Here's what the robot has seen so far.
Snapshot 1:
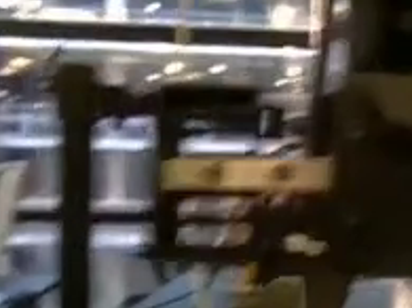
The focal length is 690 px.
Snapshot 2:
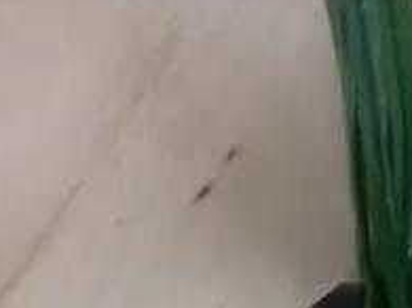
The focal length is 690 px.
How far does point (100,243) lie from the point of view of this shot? The camera is 10.5 centimeters from point (100,243).
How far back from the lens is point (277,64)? Depth: 8.7 centimeters.
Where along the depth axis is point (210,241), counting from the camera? It's 10.0 centimeters away.
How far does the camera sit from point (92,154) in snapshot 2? The camera is 10.2 centimeters from point (92,154) in snapshot 2.
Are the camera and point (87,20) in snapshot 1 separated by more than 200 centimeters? Yep.
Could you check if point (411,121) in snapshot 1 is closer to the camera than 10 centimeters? Nope.
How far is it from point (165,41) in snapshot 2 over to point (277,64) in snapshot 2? Approximately 1.5 centimeters.
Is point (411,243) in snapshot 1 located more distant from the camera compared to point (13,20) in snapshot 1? Nope.
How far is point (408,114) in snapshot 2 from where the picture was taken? The depth is 8.5 centimeters.
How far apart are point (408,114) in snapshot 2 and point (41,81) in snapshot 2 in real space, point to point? Estimated: 5.0 centimeters.
